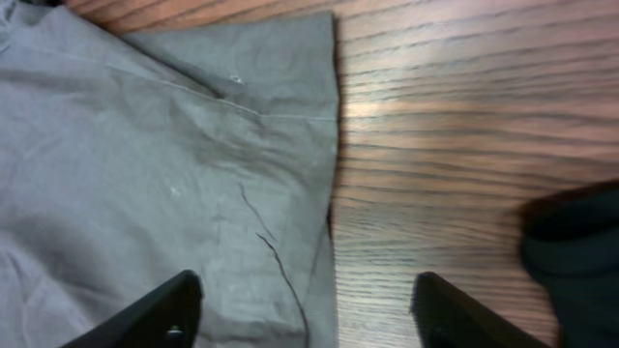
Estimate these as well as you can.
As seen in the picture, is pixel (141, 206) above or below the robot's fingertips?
Pixel (141, 206) appears above the robot's fingertips in the picture.

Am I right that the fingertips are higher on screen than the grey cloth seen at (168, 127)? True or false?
False.

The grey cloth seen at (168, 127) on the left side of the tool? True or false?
true

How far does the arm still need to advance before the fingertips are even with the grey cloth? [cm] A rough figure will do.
12 cm along the approach axis.

